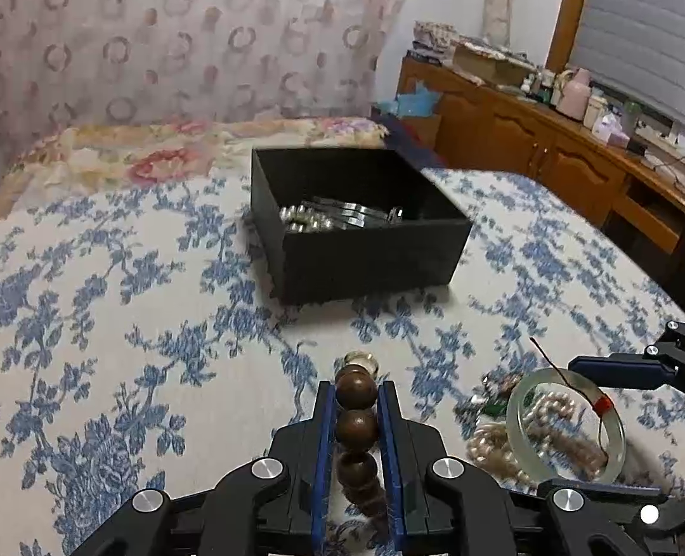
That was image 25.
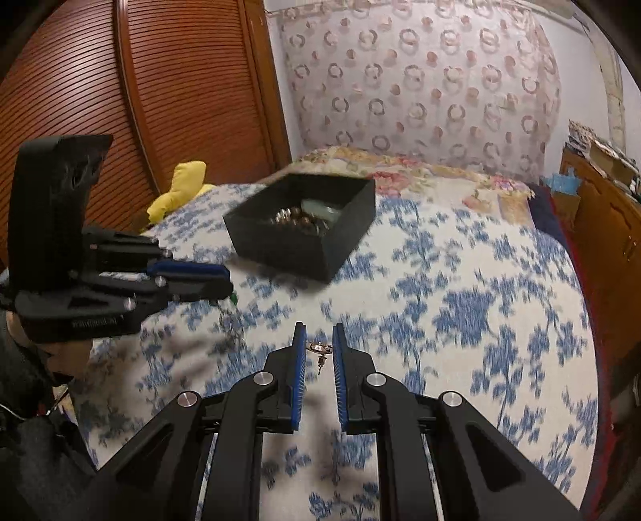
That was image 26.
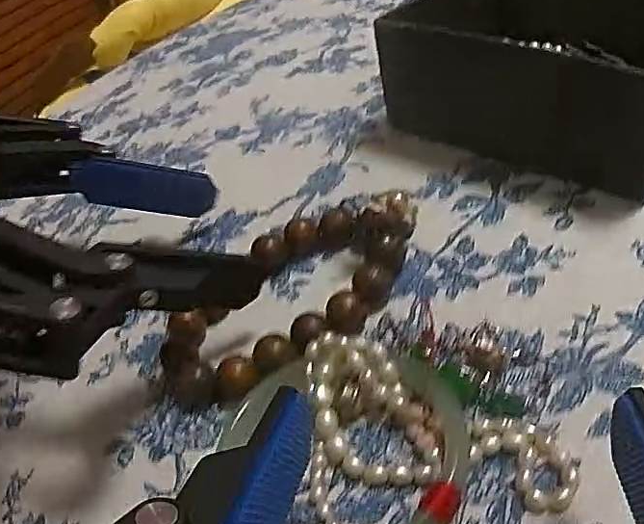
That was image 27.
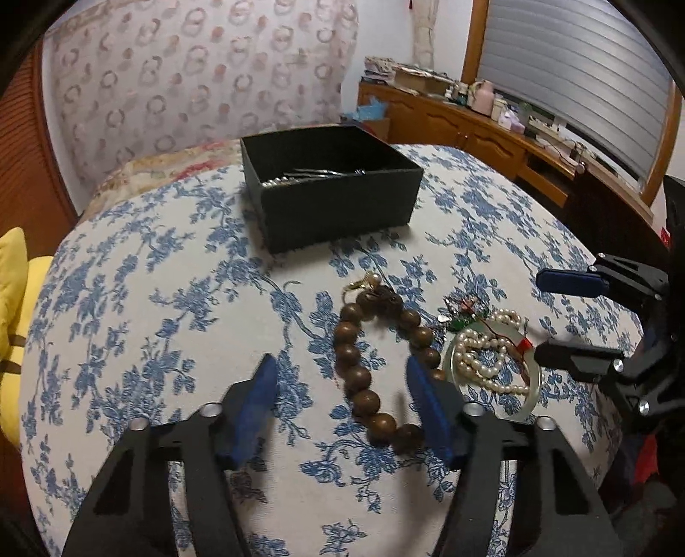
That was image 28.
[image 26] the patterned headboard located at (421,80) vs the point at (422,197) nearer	point at (422,197)
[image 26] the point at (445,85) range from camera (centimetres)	127.9
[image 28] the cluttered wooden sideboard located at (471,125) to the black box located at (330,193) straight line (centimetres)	147.5
